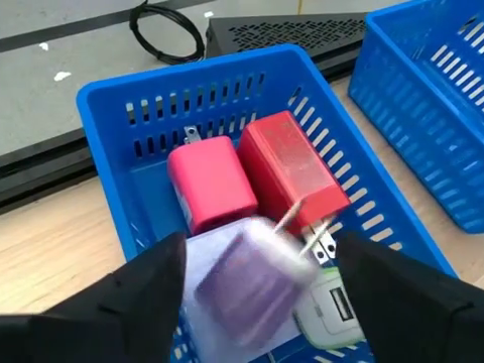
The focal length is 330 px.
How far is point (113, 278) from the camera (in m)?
0.07
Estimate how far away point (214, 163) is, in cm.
15.0
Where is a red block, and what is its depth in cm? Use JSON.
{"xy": [292, 172], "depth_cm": 14.3}
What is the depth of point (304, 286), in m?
0.11
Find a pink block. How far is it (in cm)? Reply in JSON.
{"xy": [211, 186], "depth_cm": 14.6}
